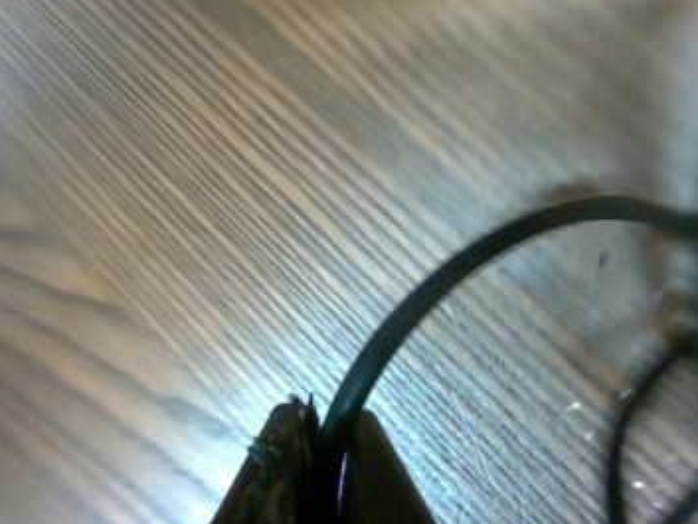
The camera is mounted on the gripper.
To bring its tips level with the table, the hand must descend 6 centimetres.
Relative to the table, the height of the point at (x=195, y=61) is 0 centimetres.
